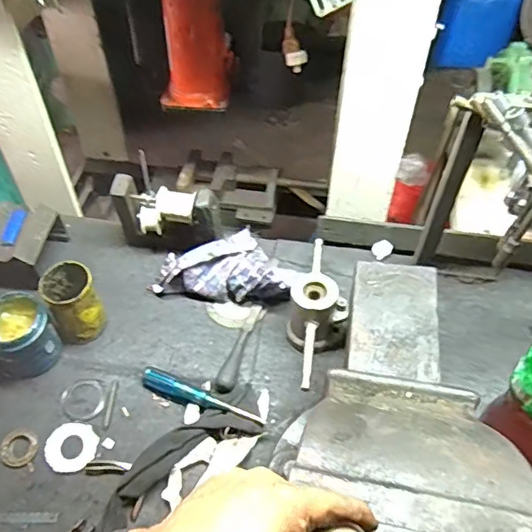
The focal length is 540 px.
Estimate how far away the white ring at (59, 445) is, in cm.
74.5
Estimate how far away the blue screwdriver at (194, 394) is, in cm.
75.4
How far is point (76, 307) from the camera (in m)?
0.79
